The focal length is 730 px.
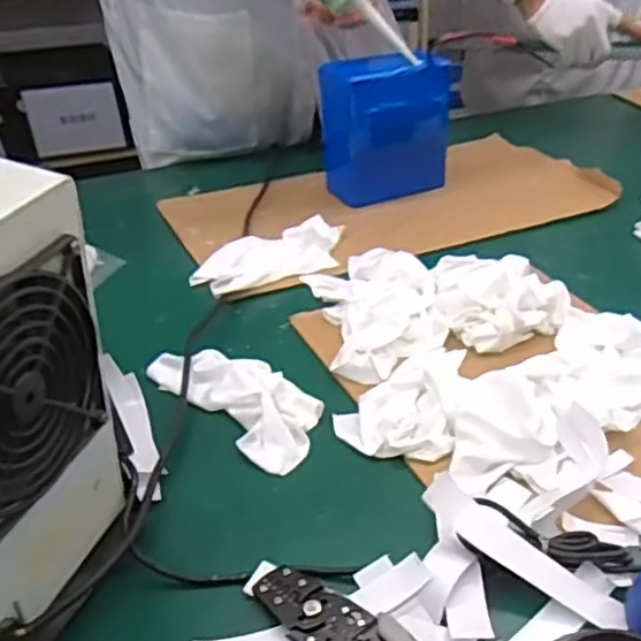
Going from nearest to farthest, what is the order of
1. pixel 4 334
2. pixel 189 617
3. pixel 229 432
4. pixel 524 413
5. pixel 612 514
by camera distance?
pixel 4 334, pixel 189 617, pixel 612 514, pixel 524 413, pixel 229 432

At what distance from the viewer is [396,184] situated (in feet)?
3.02

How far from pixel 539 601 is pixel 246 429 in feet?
0.87

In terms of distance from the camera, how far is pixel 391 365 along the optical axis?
63.7cm

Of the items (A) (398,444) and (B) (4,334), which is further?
(A) (398,444)

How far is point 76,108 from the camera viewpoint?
8.350 feet

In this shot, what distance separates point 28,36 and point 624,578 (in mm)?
2601

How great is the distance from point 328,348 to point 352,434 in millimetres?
123

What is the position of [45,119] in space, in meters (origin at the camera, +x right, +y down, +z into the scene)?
(-0.812, -0.564, 2.508)

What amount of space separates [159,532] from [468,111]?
1.13 meters

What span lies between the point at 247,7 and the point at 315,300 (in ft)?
1.38

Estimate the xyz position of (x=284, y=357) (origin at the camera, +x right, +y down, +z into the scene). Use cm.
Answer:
(-2.9, 3.8, 66.6)

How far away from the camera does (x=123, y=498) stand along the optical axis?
476mm

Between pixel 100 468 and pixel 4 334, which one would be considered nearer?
pixel 4 334

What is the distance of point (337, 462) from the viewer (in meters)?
0.54

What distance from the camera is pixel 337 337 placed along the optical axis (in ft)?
2.22

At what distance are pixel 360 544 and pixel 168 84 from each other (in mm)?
744

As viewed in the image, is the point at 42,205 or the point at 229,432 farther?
the point at 229,432

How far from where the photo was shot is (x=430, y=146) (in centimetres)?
92.5

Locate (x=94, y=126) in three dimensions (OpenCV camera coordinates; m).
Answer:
(-0.685, -0.563, 2.569)

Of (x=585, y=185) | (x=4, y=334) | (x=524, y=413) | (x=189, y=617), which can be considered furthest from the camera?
(x=585, y=185)

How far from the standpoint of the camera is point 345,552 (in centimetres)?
45.4

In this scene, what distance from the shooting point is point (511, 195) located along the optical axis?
915 millimetres
